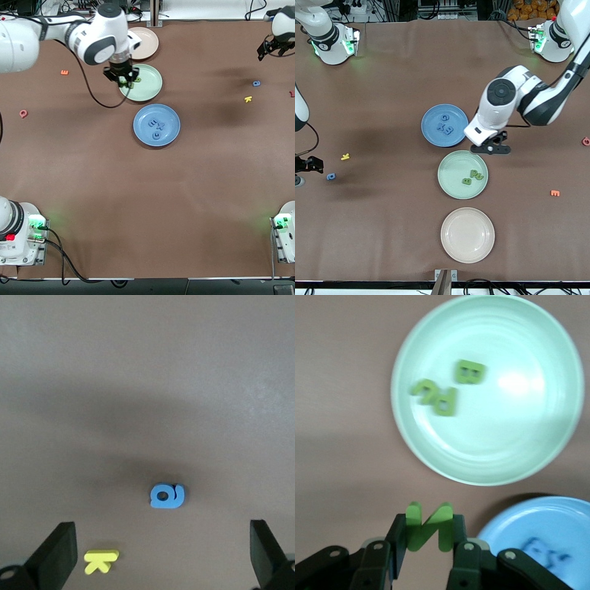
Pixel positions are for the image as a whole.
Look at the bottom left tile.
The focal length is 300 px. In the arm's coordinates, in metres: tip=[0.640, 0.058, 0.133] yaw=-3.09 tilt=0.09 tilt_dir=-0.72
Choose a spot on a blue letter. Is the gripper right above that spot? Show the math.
Blue letter: at (165, 496)
Going straight down, the gripper lands at: (179, 469)
Error right in the picture ≈ -0.013 m
Error up in the picture ≈ -0.026 m
Picture right, in the arm's axes = (cos(yaw), sin(yaw)) = (cos(-3.09), sin(-3.09)) = (-0.999, -0.052)
Picture up, in the arm's axes = (-sin(yaw), cos(yaw)) = (0.052, -0.999)
Move = error right × picture right + error up × picture up = -0.013 × (-0.999, -0.052) + (-0.026) × (0.052, -0.999) = (0.012, 0.027) m
Goal = tip + move = (0.640, 0.058) + (0.012, 0.027) = (0.652, 0.085) m
Distance to move = √(0.012² + 0.027²) = 0.030 m
Lined up (within 0.02 m)? 0.030 ≥ 0.02, so no
